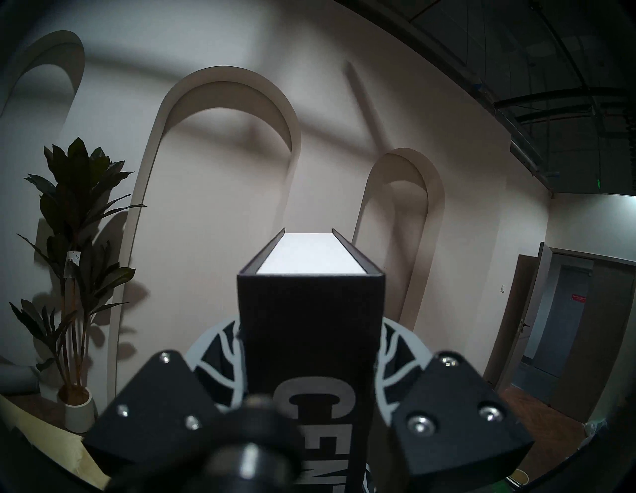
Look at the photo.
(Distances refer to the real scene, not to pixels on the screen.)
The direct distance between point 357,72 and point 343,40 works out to 0.24 m.
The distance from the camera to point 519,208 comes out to 2.70 m.
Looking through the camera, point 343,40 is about 1.43 m away.
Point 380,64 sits 1.55 m from the camera.
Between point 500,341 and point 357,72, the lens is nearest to point 357,72.
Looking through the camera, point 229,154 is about 1.45 m away.
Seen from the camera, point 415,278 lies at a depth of 2.02 m.
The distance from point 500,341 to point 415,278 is 2.06 m.
